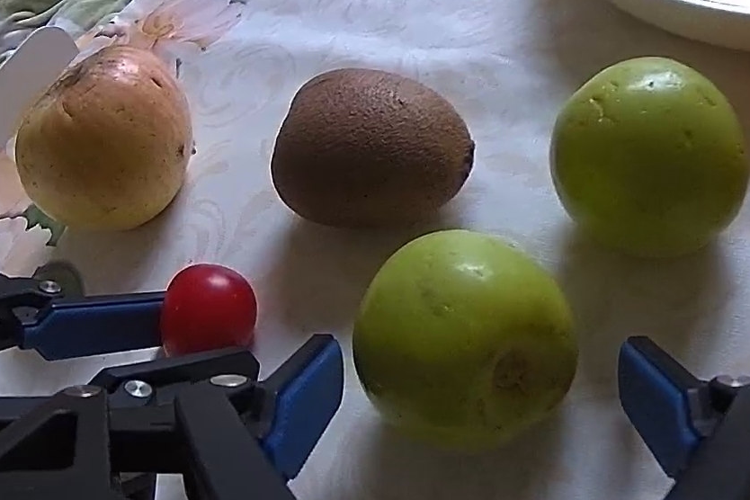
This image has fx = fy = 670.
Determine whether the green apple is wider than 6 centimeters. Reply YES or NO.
NO
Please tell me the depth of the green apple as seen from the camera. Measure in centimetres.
11.7 centimeters
